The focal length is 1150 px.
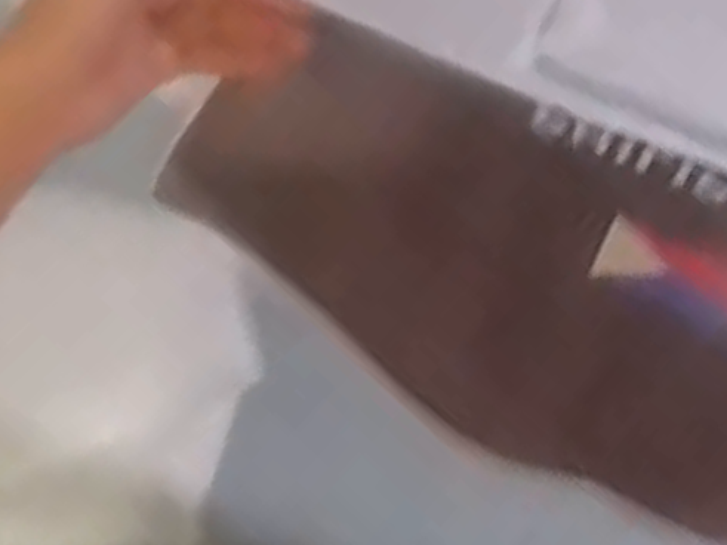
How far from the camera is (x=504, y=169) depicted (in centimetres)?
52.8

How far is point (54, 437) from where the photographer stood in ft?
2.662

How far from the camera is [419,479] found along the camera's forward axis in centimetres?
74.3

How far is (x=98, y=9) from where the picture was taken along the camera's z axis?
1.379ft

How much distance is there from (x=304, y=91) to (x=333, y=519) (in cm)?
34.0

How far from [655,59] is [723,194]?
55.1 centimetres

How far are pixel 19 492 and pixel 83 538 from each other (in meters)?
0.054

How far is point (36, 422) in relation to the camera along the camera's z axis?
2.648ft

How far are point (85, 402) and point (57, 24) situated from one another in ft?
1.452

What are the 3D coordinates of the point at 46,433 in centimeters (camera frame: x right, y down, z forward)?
(-21.3, 10.7, 81.0)

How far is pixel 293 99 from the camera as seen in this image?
0.498 m

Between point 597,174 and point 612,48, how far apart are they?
0.484m

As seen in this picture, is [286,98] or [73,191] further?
[73,191]

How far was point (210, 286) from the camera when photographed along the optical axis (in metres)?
0.808

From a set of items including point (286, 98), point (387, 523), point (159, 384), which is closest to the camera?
point (286, 98)

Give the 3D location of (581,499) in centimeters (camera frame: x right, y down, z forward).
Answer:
(13.7, 14.2, 72.8)

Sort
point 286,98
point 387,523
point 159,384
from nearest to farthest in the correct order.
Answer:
point 286,98 < point 387,523 < point 159,384

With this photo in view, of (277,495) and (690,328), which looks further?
(277,495)

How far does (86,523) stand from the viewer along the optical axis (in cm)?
82.5

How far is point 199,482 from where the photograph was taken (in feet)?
2.724

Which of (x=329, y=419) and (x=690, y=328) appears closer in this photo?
(x=690, y=328)

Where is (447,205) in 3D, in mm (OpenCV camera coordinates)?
(40, -32, 537)

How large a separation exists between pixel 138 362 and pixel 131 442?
5.7 cm
